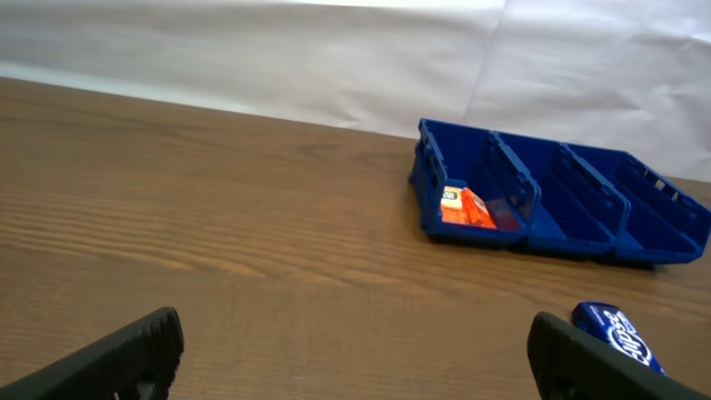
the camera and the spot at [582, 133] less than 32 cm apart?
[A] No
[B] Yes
[A] No
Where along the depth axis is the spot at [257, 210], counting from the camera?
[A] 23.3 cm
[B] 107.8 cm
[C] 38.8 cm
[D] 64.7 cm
[C] 38.8 cm
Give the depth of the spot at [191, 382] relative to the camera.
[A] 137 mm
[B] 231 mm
[B] 231 mm
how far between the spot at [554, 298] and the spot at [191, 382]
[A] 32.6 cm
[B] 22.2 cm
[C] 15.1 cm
[A] 32.6 cm
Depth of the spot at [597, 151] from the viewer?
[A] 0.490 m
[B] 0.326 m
[A] 0.490 m
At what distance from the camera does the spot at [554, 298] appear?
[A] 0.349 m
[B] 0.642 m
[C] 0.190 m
[A] 0.349 m
